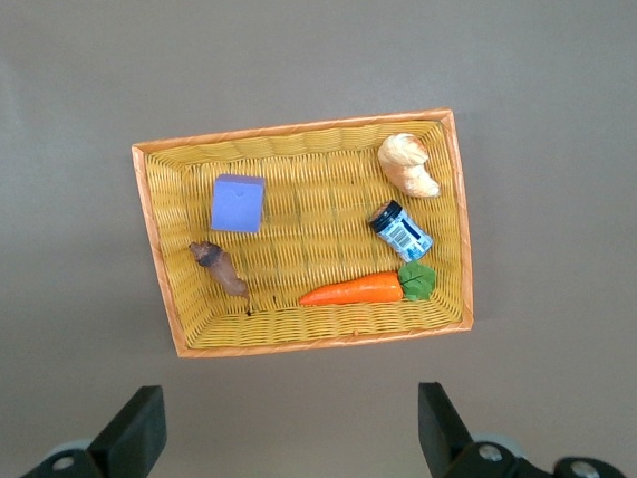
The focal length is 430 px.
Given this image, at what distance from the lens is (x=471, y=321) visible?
0.563 metres

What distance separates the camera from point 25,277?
2.058 feet

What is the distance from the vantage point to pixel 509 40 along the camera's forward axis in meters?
0.556

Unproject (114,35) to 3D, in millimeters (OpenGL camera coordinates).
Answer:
(-271, 270, -566)

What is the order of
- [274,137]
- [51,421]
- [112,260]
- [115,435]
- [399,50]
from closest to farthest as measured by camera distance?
[115,435] < [274,137] < [399,50] < [112,260] < [51,421]

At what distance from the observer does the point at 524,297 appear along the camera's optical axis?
61.6cm

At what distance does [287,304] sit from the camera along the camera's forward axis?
2.039 feet

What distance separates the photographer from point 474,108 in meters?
0.572

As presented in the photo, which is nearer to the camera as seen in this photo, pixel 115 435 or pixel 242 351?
pixel 115 435

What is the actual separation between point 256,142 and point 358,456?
19.40 inches

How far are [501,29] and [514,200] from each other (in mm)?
225

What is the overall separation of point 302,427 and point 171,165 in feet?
1.405

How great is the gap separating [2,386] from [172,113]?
49.2 cm

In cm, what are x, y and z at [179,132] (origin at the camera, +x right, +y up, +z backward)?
(-19.0, 14.5, -58.6)

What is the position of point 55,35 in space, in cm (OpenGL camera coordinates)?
(-35.1, 27.1, -56.8)

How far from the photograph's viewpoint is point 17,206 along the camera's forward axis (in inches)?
23.99

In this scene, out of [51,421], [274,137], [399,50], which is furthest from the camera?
[51,421]

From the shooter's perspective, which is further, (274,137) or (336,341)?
(336,341)

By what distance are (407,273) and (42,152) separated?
0.528 meters

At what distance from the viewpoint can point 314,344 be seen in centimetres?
56.7

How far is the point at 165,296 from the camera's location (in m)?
0.553

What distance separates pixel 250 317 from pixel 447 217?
30.3 centimetres
